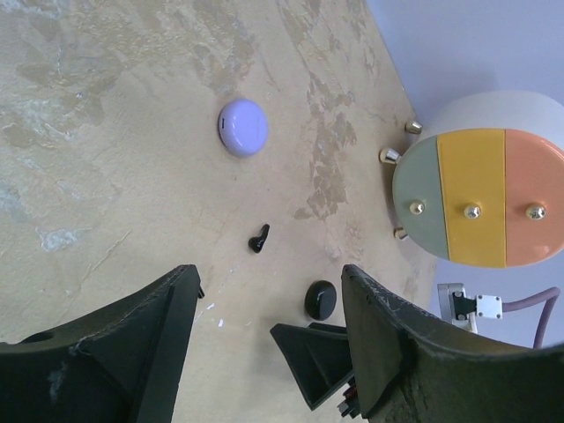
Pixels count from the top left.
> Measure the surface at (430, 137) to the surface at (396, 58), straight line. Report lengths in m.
0.189 m
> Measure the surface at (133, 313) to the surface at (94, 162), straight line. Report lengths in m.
0.167 m
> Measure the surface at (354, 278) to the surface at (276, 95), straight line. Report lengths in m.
0.272 m
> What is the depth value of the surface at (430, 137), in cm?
47.6 cm
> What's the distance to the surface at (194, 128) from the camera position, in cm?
27.8 cm
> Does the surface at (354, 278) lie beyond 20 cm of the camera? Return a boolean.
false
